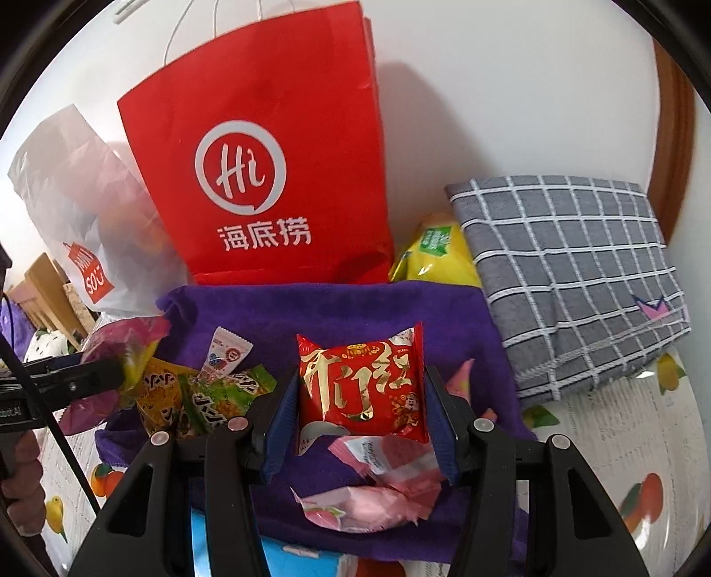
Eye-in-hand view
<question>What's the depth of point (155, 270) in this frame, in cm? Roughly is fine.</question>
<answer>26 centimetres</answer>
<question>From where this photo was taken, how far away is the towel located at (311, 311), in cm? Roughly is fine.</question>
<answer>26 centimetres</answer>
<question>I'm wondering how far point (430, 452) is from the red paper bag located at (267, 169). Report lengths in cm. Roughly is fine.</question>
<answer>22 centimetres</answer>
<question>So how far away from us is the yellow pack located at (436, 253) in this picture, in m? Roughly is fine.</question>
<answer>0.25 metres</answer>
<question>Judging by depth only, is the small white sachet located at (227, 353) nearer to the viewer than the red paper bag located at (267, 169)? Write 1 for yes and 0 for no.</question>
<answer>0</answer>
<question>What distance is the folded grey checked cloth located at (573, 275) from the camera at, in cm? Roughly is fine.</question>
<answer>21 centimetres</answer>
